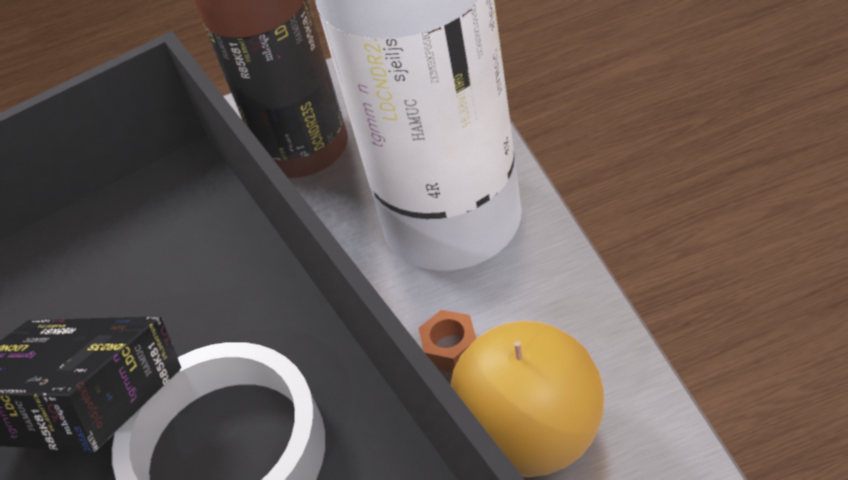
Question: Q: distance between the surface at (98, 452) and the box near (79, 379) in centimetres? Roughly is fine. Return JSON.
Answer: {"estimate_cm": 7}

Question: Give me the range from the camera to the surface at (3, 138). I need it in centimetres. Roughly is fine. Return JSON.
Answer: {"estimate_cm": 54}

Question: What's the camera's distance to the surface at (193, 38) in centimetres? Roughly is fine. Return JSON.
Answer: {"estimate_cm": 223}

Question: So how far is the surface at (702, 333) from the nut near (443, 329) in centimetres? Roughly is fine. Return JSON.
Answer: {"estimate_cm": 111}

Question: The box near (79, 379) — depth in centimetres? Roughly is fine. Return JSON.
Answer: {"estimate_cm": 41}

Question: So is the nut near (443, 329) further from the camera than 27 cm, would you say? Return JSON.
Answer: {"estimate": true}

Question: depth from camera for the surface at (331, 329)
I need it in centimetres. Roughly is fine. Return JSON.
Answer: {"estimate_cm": 50}

